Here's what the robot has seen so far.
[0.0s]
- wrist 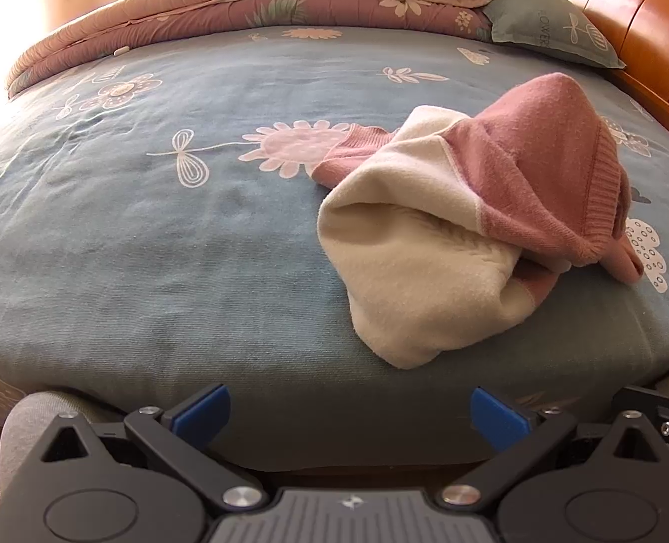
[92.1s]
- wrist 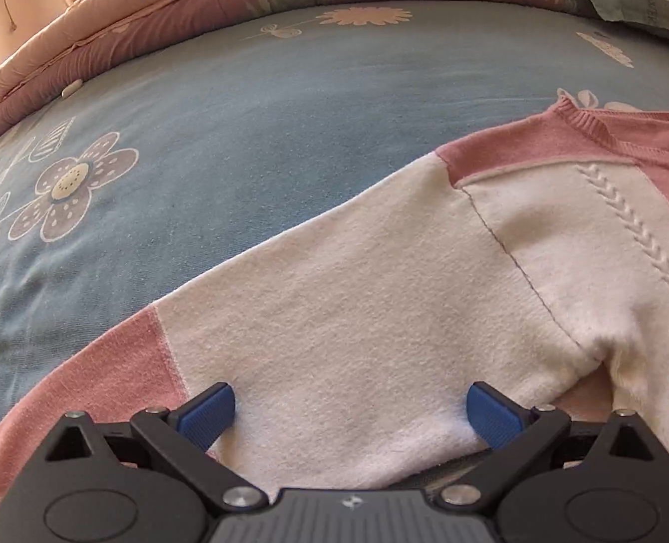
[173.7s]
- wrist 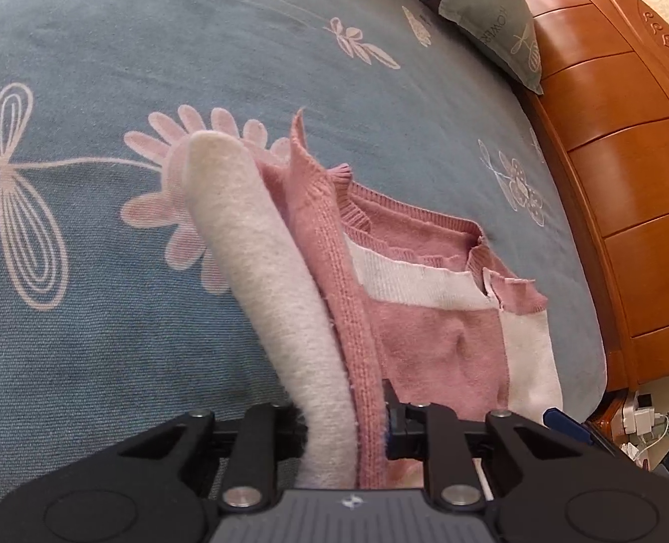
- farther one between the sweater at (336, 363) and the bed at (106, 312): The bed.
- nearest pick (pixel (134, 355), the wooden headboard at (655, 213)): Pixel (134, 355).
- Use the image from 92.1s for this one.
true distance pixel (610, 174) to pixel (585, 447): 9 inches.
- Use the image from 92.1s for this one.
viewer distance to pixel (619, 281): 6 inches.
